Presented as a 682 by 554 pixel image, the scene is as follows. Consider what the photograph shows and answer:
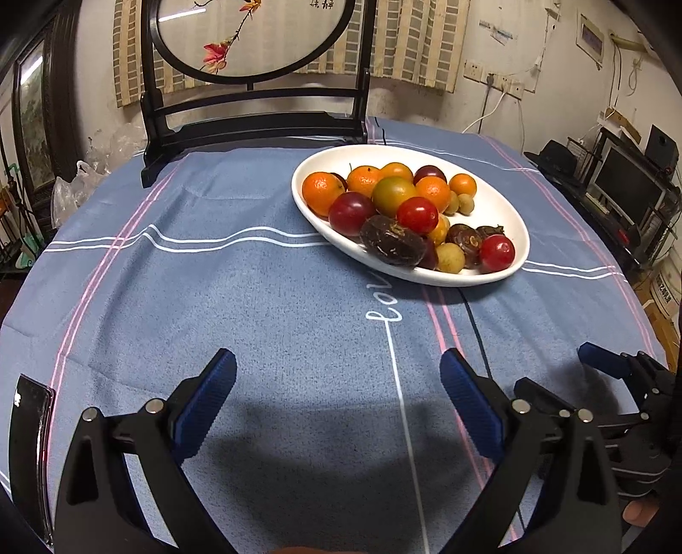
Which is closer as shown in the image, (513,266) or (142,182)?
(513,266)

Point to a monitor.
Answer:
(627, 188)

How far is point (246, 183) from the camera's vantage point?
0.976 ft

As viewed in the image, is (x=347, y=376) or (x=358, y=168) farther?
(x=358, y=168)

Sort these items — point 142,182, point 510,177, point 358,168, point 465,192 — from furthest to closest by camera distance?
1. point 510,177
2. point 142,182
3. point 465,192
4. point 358,168

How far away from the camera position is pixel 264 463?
11.0 cm

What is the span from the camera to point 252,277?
19.4 cm

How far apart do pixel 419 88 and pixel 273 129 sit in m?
0.854

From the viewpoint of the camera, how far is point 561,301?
203 mm

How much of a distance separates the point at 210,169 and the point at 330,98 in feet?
2.644

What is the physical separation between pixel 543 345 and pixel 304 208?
0.233 meters

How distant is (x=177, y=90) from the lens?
69.6 centimetres

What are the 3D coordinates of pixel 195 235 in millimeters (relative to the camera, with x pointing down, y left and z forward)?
(-43, 137, 225)

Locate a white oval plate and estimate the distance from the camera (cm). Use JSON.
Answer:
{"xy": [503, 213], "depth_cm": 26.1}

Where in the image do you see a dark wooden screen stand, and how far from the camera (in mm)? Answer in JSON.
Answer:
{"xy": [256, 124], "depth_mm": 344}

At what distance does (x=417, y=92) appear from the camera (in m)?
0.844

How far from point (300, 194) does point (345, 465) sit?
0.209 meters

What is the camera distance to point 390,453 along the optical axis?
0.391 ft

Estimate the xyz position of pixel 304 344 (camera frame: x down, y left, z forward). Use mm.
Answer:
(41, 21, 163)

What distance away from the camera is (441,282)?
170mm
